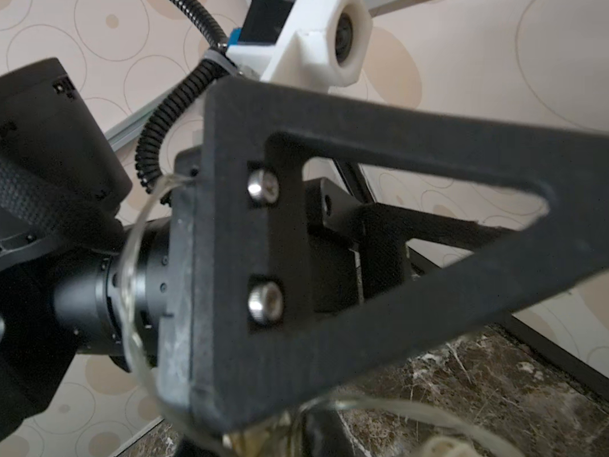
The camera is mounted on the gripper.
1. How do the spot at (282, 93) and the spot at (152, 38) compare, which is closer to the camera? Use a full sentence.
Between the spot at (282, 93) and the spot at (152, 38), the one more in the foreground is the spot at (282, 93).
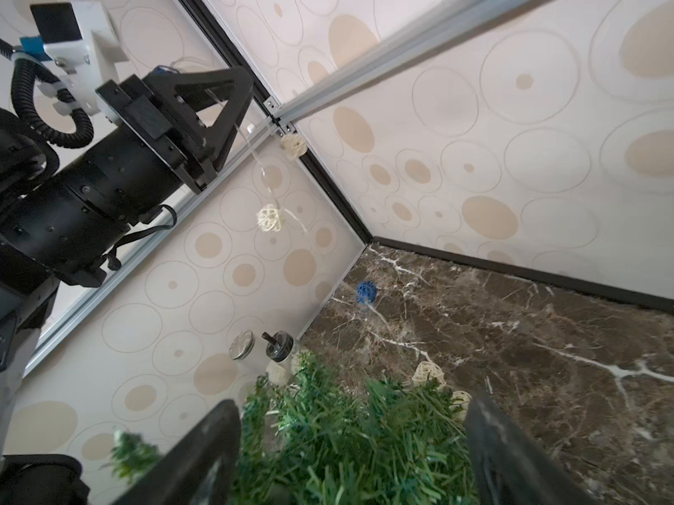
2. How do the spot at (646, 484) and the spot at (278, 313) compare, which is closer to the camera? Use a full sentence.
Between the spot at (646, 484) and the spot at (278, 313), the one more in the foreground is the spot at (646, 484).
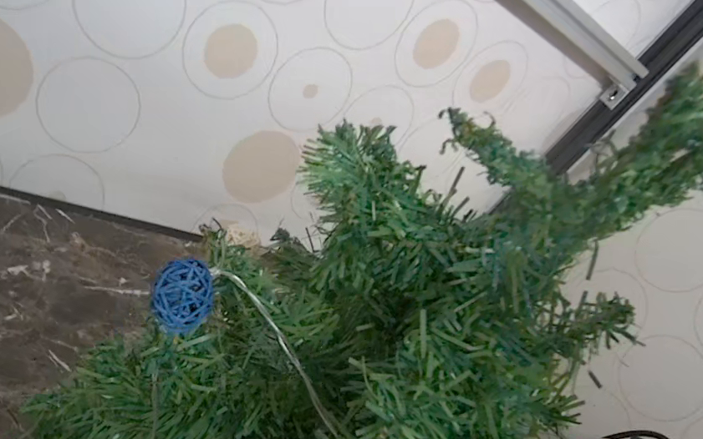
3. How do the spot at (2, 239) and the spot at (333, 121) compare, which is closer to the camera? Use a full sentence.
Between the spot at (2, 239) and the spot at (333, 121), the one more in the foreground is the spot at (2, 239).
